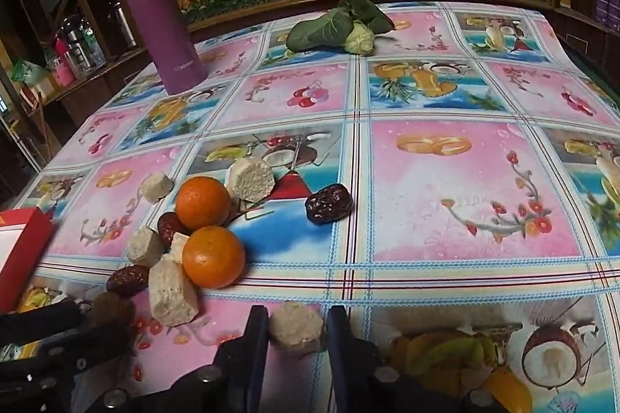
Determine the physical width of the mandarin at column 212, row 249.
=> Approximately 3.1 centimeters
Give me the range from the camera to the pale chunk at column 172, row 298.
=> Approximately 13.6 centimeters
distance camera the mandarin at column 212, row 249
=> Approximately 14.5 centimeters
